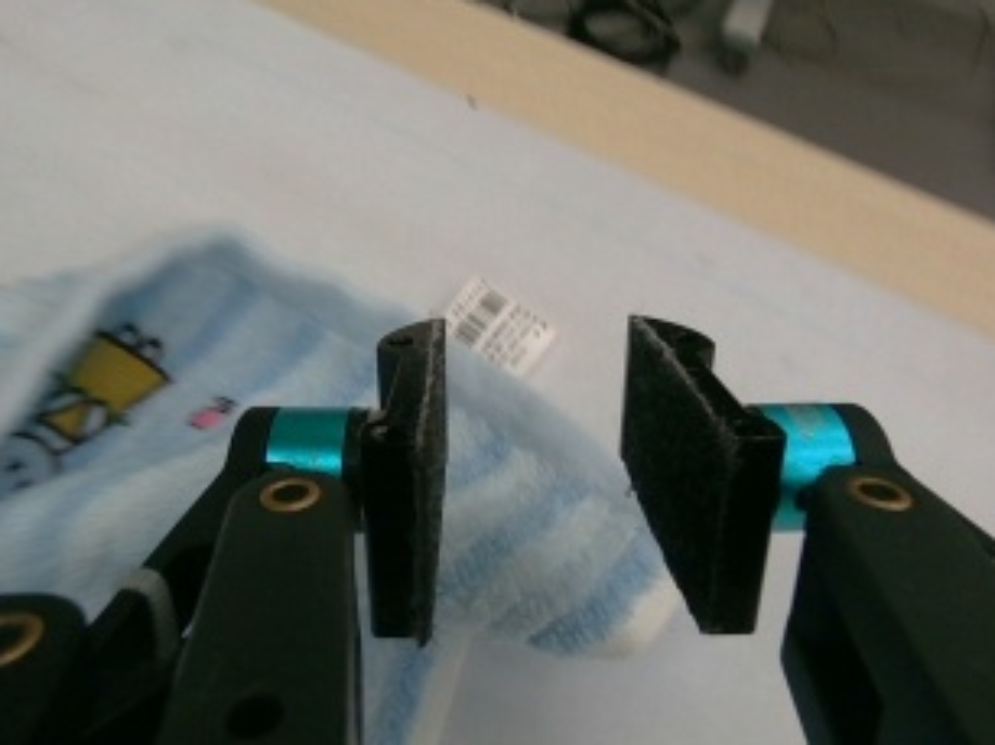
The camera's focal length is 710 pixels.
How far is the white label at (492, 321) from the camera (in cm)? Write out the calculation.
Physical size ≈ 2.7 cm
Edge pixels: (454, 296), (541, 354)
Apparent size = √((541 − 454)² + (354 − 296)²) = 105 px
Distance from the camera = focal length × physical size / apparent size = 710 × 2.7 / 105 = 18.3 cm
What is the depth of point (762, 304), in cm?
19.2
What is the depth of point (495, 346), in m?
0.177
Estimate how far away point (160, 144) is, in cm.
20.5
